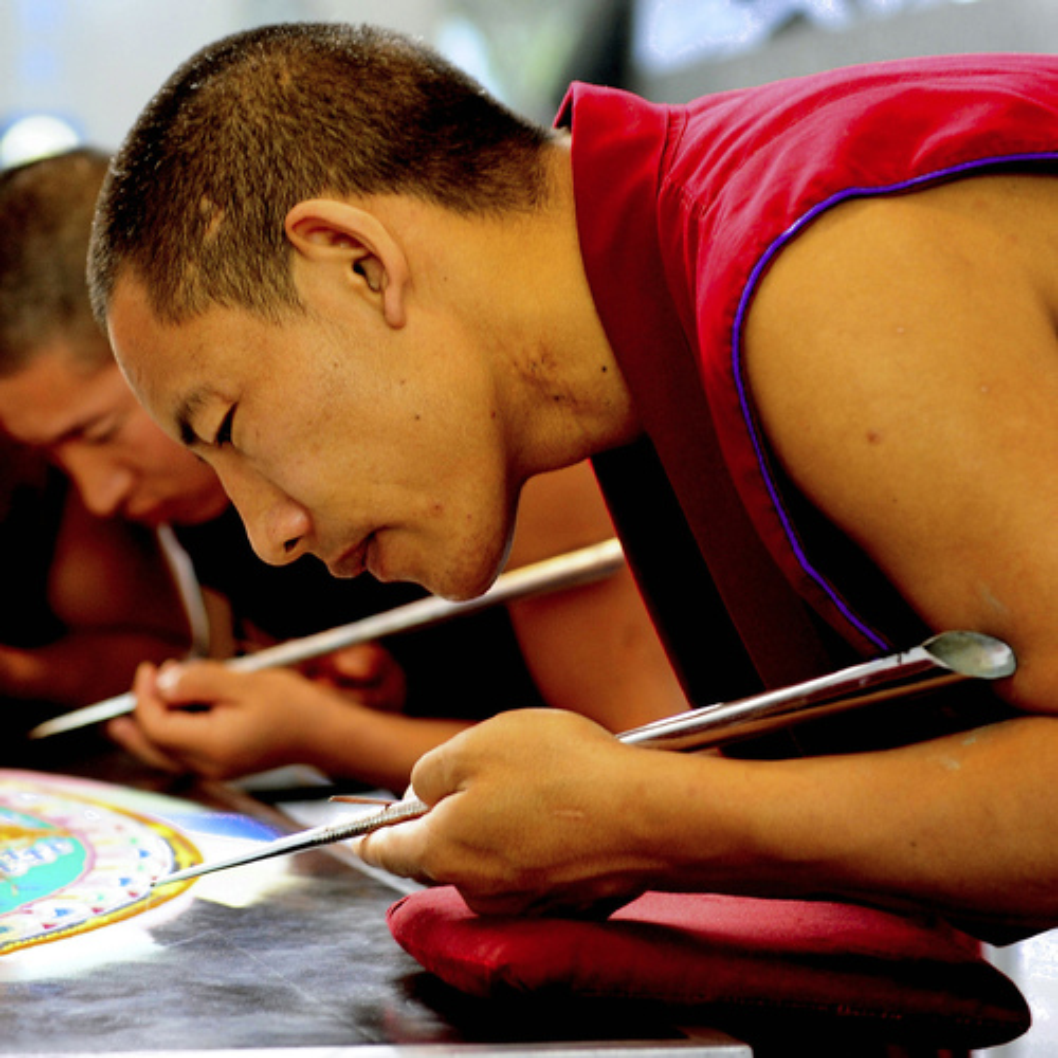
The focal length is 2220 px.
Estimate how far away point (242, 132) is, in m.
1.10
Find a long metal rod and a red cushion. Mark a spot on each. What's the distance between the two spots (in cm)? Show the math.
Long metal rod: pixel (724, 722), depth ≈ 99.9 cm
Red cushion: pixel (724, 957), depth ≈ 95.5 cm
Difference across the image ≈ 9.7 cm
Depth difference = 99.9 - 95.5 = 4.4 cm
Total distance = √(difference across the image² + depth difference²) = √(9.7² + 4.4²) = 10.7 cm
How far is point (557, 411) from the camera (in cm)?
115.8
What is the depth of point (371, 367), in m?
1.10
